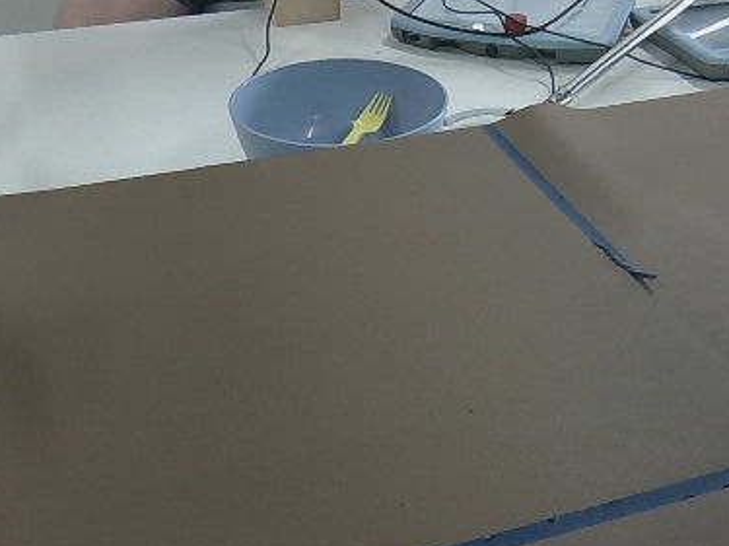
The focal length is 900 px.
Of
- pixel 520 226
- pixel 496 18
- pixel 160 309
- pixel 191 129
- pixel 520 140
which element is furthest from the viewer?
pixel 496 18

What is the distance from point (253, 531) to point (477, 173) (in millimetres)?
355

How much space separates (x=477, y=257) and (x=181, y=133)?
500 millimetres

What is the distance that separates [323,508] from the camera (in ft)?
1.36

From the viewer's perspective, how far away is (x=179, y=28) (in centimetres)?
125.8

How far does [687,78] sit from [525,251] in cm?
57.8

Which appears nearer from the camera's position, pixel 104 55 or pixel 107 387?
pixel 107 387

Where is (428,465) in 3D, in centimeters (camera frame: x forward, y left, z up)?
(43.4, -3.1, -9.3)

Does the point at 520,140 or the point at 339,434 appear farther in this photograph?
the point at 520,140

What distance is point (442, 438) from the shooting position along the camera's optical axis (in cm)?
44.8

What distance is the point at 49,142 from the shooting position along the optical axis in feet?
3.17

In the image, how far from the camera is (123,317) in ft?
1.77

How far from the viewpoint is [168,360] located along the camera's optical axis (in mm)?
505

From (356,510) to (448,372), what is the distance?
0.11 m

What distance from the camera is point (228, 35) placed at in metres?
1.22

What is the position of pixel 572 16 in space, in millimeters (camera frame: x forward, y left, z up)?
(1173, -271, 334)

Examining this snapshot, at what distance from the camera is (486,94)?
1.03m

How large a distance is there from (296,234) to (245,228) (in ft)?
0.12

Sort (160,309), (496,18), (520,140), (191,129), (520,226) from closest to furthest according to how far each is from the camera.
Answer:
(160,309) → (520,226) → (520,140) → (191,129) → (496,18)

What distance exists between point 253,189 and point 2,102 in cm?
53.8

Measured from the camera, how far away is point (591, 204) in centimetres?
63.1

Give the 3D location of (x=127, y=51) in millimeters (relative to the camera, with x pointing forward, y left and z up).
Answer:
(1191, 308, 288)
